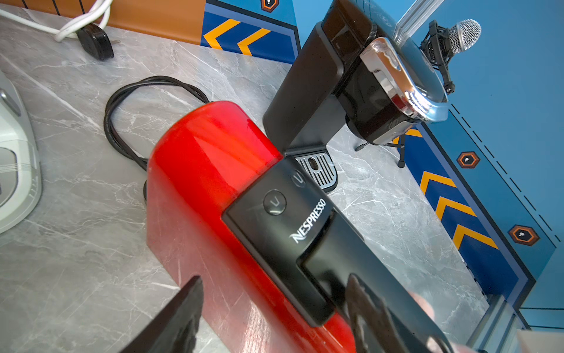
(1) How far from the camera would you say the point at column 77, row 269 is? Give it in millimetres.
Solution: 204 mm
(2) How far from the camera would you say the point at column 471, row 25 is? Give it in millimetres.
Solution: 352 mm
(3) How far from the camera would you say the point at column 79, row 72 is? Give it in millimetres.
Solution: 299 mm
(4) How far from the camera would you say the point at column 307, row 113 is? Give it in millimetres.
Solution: 311 mm
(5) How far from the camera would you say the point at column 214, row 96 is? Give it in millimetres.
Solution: 392 mm
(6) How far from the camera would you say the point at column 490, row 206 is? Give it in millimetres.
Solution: 514 mm
